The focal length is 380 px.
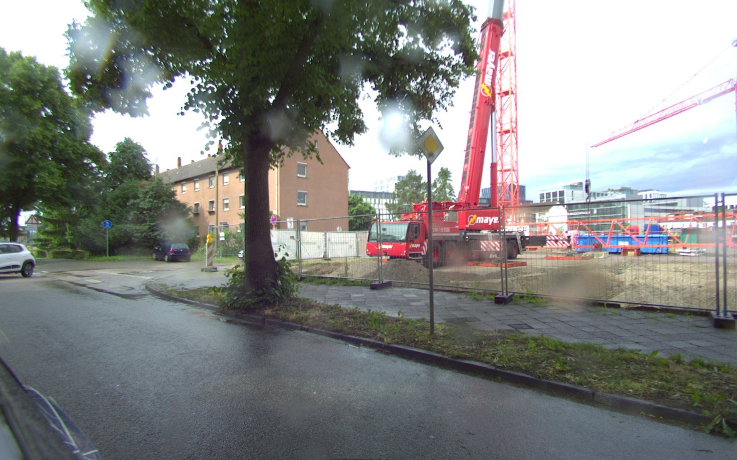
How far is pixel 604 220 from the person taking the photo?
32.0 m

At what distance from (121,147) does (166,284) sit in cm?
3700

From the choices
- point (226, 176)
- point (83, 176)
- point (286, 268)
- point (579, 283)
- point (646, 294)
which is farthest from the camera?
point (226, 176)

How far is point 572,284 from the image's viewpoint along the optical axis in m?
18.1

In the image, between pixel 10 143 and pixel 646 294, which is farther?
pixel 10 143

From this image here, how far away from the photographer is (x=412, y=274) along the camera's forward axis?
14.7 metres

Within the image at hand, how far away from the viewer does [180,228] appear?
33835mm

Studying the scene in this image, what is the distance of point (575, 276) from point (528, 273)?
7.04ft

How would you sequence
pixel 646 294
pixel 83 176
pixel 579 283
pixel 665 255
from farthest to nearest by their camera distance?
pixel 83 176
pixel 665 255
pixel 579 283
pixel 646 294

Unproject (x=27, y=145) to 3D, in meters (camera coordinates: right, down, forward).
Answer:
(-26.58, -6.44, 30.30)

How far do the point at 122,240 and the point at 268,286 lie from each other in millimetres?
29709

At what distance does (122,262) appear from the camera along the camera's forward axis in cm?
2851

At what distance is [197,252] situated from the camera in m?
38.3

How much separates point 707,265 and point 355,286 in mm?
21500

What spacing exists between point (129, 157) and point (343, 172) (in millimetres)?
22770

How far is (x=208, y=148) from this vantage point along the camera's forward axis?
7886mm

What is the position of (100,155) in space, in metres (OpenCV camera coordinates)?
(-24.52, -6.68, 35.77)

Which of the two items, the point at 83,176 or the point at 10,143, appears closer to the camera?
the point at 10,143

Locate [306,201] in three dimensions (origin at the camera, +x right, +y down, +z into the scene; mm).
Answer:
(-5633, -2592, 37949)

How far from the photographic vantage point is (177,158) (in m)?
59.2

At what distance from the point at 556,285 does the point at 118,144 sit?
146 ft

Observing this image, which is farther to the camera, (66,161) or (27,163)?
(66,161)

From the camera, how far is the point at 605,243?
32641 millimetres
